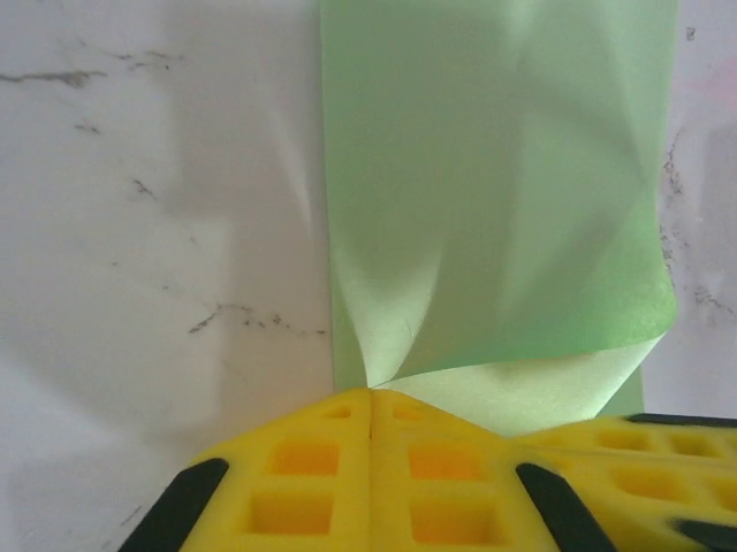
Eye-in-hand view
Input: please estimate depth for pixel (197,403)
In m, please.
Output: Looks like 0.076 m.
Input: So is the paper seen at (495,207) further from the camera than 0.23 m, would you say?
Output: No
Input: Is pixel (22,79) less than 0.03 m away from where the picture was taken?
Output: No
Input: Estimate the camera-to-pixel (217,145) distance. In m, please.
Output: Approximately 0.069 m.
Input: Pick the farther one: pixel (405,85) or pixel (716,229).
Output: That would be pixel (716,229).
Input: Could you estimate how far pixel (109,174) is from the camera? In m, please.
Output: 0.063 m or so.
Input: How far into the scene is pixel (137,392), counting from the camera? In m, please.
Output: I'd say 0.071 m.
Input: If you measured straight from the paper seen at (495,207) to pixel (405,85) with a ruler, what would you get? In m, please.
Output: Looks like 0.033 m.
